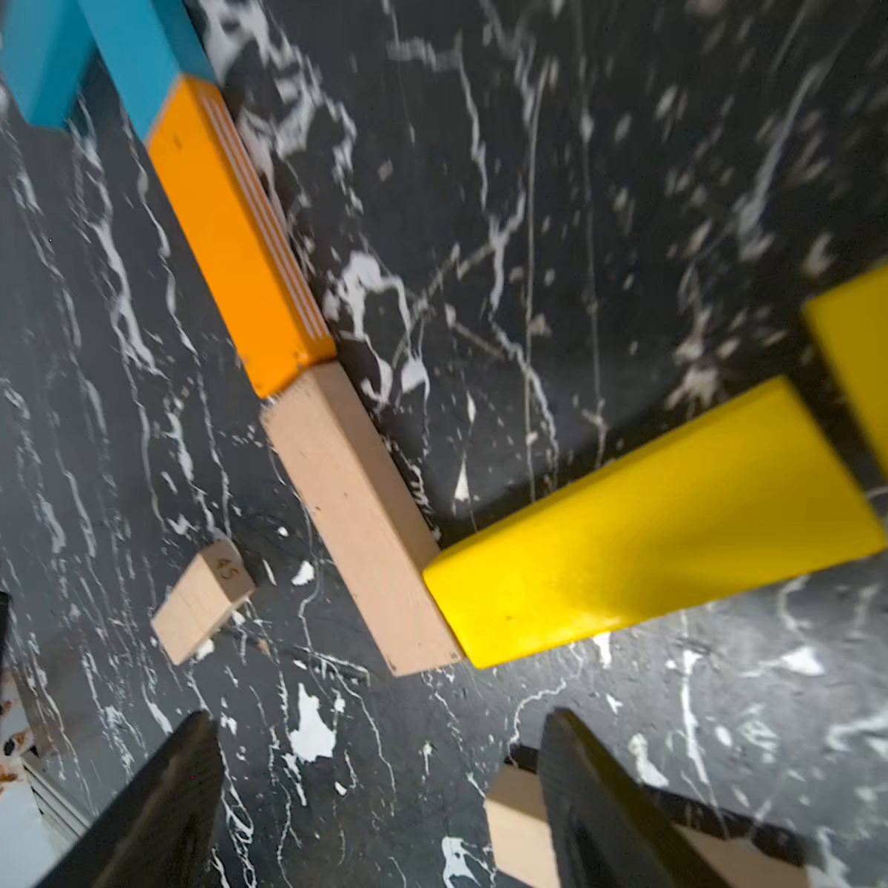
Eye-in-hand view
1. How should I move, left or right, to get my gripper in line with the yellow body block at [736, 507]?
Right
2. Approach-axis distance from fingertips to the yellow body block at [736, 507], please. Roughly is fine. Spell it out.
Thirteen millimetres
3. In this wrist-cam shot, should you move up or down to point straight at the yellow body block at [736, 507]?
Up
